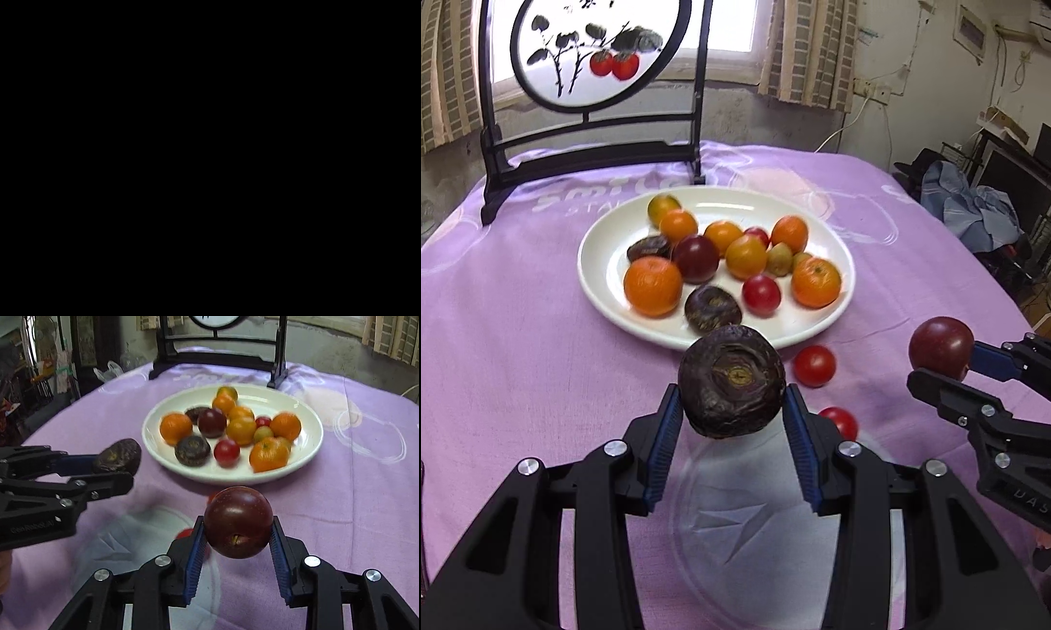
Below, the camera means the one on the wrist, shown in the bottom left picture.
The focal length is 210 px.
Across, is the dark red plum at x=237, y=520 bigger than 2 in? Reply YES or NO.
Answer: NO
what is distance of the plate at x=309, y=428 to the camera
Measure in inches.
Answer: 11.6 in
I want to know how far the dark red plum at x=237, y=520 is from the camera. Measure in inches.
Answer: 3.8 in
